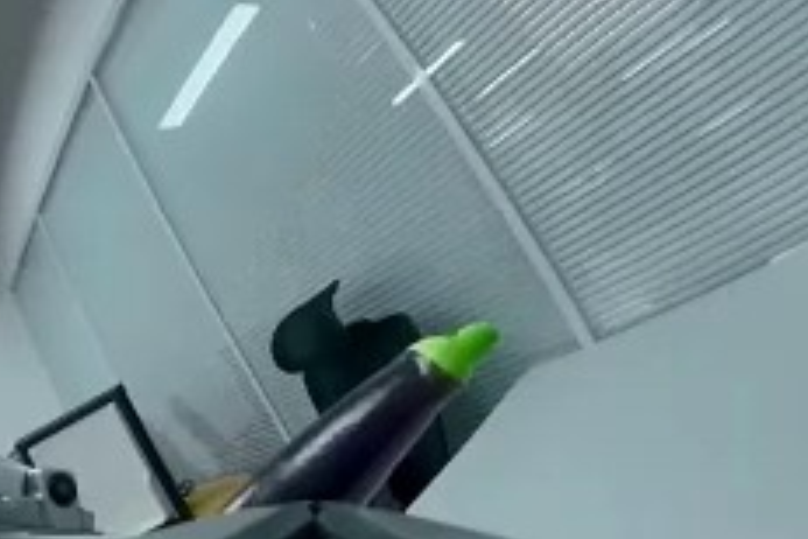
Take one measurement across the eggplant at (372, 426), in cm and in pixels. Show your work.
Real size ≈ 3.2 cm
Opposite edges: (343, 397), (405, 459)
Size in the image = sqrt((405 - 343)^2 + (459 - 397)^2) = 88 px
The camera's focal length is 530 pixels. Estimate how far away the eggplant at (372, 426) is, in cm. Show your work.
Distance = focal length * real size / size in the image = 530 * 3.2 / 88 = 19.3 cm
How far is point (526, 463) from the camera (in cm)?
72.8
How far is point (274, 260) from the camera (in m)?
1.65
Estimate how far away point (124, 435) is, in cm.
152.2
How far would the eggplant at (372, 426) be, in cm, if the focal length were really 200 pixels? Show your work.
Distance = focal length * real size / size in the image = 200 * 3.2 / 88 = 7.3 cm
